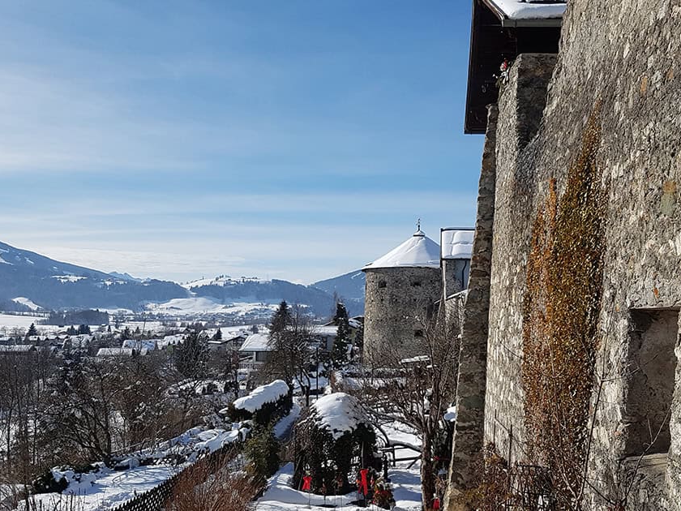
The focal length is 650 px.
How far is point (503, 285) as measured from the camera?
5539mm

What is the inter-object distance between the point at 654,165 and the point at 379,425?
14.4 metres

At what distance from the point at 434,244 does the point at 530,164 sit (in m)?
31.8

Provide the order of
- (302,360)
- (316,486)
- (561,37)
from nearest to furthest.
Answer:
(561,37) < (316,486) < (302,360)

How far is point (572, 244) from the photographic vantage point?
3.57 meters

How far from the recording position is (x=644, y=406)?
8.95ft

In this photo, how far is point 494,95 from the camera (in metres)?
10.0

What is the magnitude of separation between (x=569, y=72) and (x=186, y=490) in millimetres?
10015

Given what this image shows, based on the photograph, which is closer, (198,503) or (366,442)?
(198,503)

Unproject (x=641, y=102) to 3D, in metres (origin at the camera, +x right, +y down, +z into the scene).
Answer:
(1.31, -0.67, 2.75)

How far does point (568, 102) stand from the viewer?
13.3 ft

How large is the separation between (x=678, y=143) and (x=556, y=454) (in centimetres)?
186

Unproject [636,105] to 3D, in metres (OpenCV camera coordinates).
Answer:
(1.32, -0.67, 2.81)

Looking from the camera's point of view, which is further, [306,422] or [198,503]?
[306,422]

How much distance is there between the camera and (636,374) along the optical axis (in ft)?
8.92

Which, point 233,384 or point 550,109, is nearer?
point 550,109

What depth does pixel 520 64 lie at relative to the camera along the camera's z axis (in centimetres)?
510

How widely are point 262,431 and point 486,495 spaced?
14629 mm

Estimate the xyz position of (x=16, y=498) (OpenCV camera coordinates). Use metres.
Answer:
(-6.82, 5.14, 14.41)

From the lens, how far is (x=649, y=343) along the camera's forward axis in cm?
269

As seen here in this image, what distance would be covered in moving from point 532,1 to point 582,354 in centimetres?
525

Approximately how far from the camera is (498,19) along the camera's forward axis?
352 inches

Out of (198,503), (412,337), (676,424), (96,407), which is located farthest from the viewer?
(412,337)
